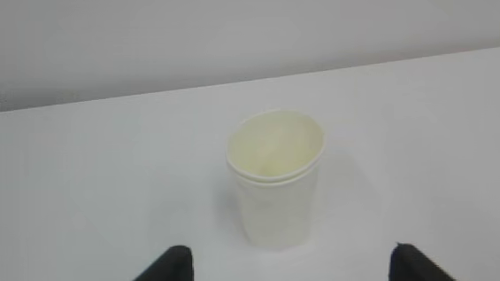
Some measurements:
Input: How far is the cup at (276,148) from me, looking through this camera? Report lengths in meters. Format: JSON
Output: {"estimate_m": 0.331}
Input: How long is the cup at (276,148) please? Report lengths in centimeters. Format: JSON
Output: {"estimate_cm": 9.7}
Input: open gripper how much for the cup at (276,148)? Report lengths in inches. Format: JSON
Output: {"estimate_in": 2.1}
